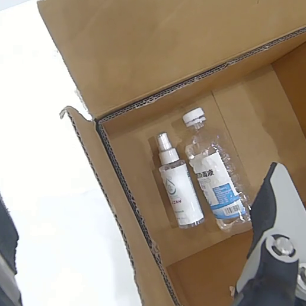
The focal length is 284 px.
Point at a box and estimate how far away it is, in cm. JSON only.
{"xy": [232, 32], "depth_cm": 25.9}
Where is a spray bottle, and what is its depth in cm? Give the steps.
Location: (178, 191)
Endpoints: (160, 133), (193, 225)
Size in pixels = sqrt((193 - 160)^2 + (225 - 133)^2) = 98 px
Actual size ≈ 13.9 cm
Distance = focal length * actual size / size in pixels = 284 * 13.9 / 98 = 40.3 cm
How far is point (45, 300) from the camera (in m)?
0.43
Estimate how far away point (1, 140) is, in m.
0.43
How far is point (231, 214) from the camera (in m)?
0.39
